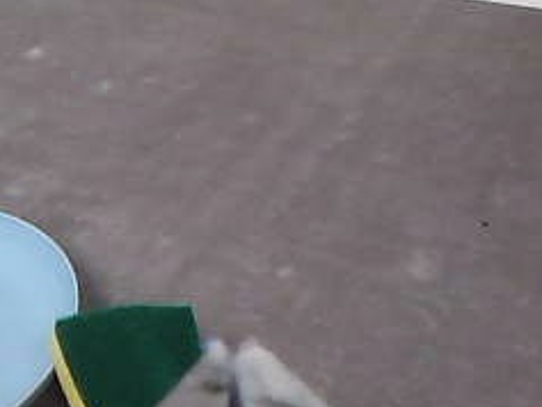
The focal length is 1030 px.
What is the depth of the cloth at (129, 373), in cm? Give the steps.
Real span ~ 6.3 cm
Edges: (68, 399), (200, 345)
Apparent span = sqrt((200 - 68)**2 + (399 - 345)**2) = 143 px
Distance = focal length * real span / apparent span = 1030 * 6.3 / 143 = 45.4 cm
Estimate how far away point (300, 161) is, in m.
0.65
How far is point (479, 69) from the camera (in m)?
0.73
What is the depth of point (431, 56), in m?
0.75
